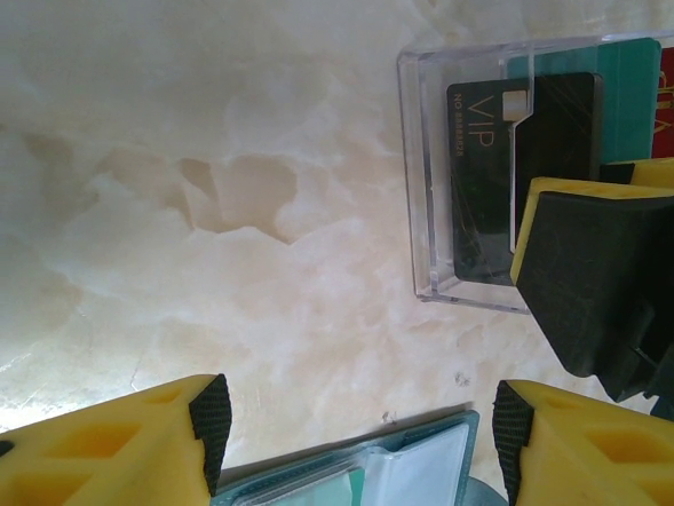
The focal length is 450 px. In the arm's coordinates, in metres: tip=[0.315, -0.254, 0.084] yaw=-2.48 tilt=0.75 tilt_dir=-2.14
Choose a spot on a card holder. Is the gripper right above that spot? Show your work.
Card holder: at (378, 477)
Spot straight below the gripper: (218, 304)
Error right in the picture ~ 0.062 m
Error up in the picture ~ -0.094 m
Picture right, in the arm's axes = (cos(yaw), sin(yaw)) = (cos(-2.48), sin(-2.48)) = (-0.789, -0.614)
Picture up, in the arm's axes = (-sin(yaw), cos(yaw)) = (0.614, -0.789)
Move = error right * picture right + error up * picture up = 0.062 * (-0.789, -0.614) + (-0.094) * (0.614, -0.789) = (-0.107, 0.036) m
Target = tip + move = (0.315, -0.254) + (-0.107, 0.036) = (0.208, -0.218) m
Length of the move = sqrt((-0.107)**2 + 0.036**2) = 0.113 m
Lined up (within 0.02 m)? 0.113 >= 0.02, so no
